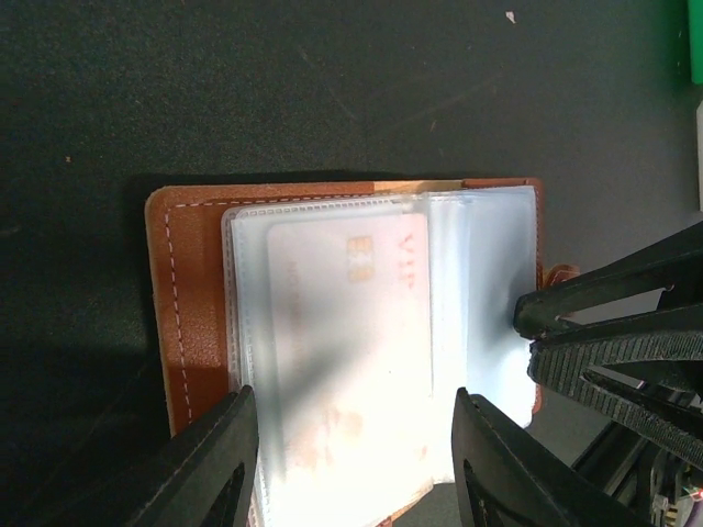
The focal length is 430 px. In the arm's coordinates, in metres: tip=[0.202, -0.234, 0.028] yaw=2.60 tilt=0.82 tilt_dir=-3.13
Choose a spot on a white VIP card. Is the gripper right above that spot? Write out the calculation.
White VIP card: at (349, 280)
Going straight down, the gripper lands at: (321, 400)
Error right in the image: about 0.009 m
Error up in the image: about 0.028 m
Image right, in the arm's axes = (cos(yaw), sin(yaw)) = (cos(2.60), sin(2.60)) = (-0.857, 0.516)
Image up, in the arm's axes = (-sin(yaw), cos(yaw)) = (-0.516, -0.857)
Move = error right * image right + error up * image up = 0.009 * (-0.857, 0.516) + 0.028 * (-0.516, -0.857) = (-0.022, -0.019) m
Goal = tip + move = (0.202, -0.234) + (-0.022, -0.019) = (0.180, -0.253) m
Length of the move = sqrt((-0.022)^2 + (-0.019)^2) = 0.029 m
Lined up (within 0.02 m)? 0.029 >= 0.02, so no
